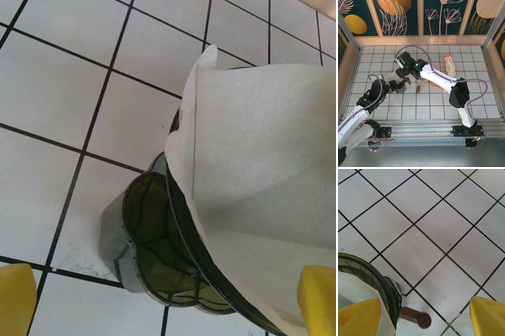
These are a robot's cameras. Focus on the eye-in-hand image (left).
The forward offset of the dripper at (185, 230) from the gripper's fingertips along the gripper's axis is 0.5 cm.
